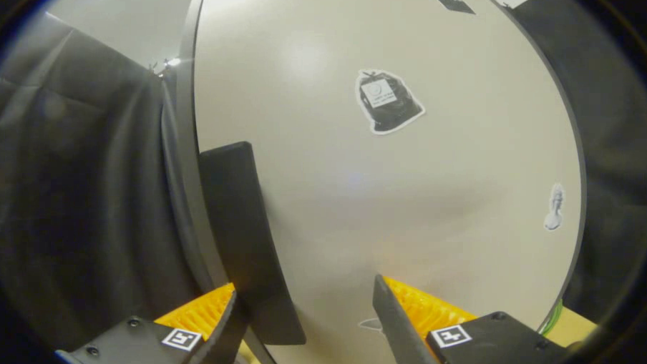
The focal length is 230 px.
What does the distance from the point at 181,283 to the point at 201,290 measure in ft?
0.303

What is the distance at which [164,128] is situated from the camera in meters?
0.671

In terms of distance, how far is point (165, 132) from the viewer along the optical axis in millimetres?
671

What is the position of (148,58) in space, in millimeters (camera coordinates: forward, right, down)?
(645, -741, -616)

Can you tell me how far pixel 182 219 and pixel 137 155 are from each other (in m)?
0.288

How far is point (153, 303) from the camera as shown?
46.6cm

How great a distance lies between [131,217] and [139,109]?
41.1cm

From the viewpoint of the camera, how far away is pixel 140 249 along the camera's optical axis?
1.655 ft

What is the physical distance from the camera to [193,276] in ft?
2.217

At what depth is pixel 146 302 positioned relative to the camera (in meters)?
0.439

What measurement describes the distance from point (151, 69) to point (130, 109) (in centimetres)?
29.3

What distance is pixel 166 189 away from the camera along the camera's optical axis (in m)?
0.672

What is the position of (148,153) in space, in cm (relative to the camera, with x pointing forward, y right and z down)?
(61.3, -57.6, -11.1)

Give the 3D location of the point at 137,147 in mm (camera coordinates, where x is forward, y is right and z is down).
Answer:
(568, -590, -131)

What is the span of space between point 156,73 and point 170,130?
324 mm

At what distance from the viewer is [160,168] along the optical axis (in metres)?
0.665

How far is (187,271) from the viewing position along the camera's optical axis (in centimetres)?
66.3
